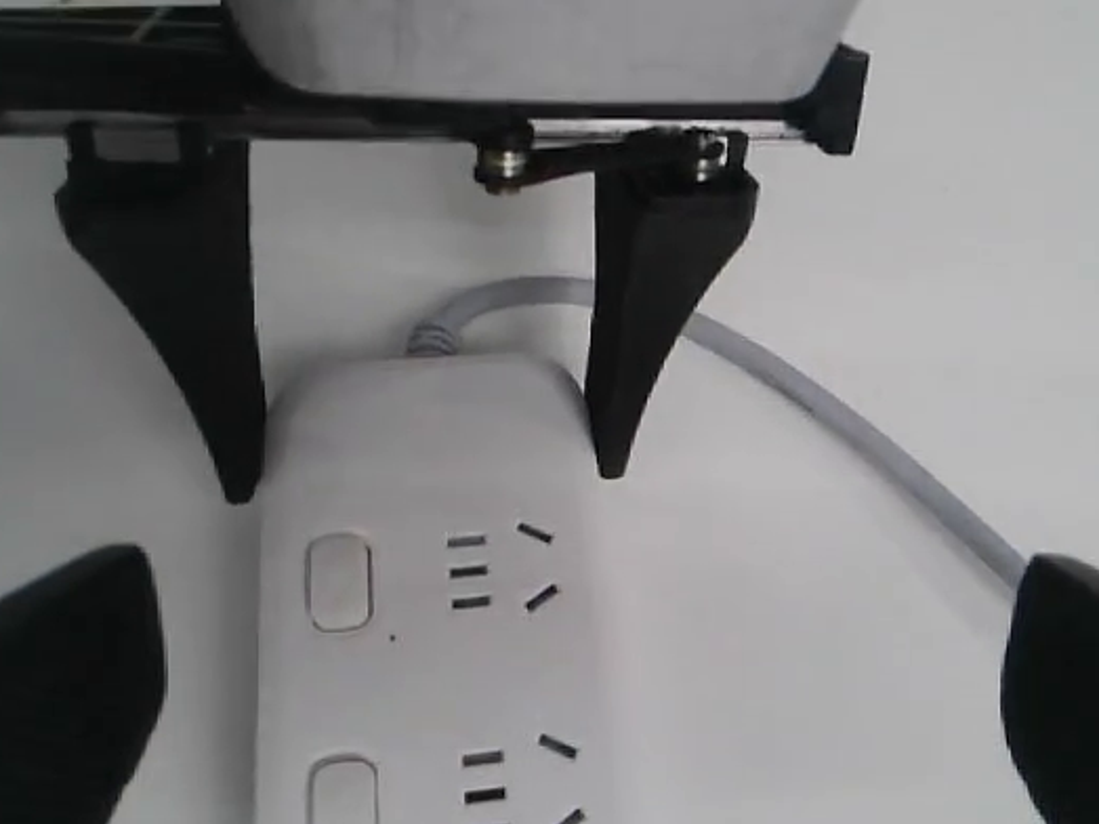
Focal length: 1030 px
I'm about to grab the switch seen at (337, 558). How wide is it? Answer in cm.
1.3 cm
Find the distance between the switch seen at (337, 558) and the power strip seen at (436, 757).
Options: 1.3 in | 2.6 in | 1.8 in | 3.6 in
1.8 in
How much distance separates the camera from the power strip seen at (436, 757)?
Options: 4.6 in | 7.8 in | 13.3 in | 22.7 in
7.8 in
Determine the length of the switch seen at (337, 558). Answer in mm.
20 mm
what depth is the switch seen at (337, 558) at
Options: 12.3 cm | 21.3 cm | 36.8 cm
21.3 cm
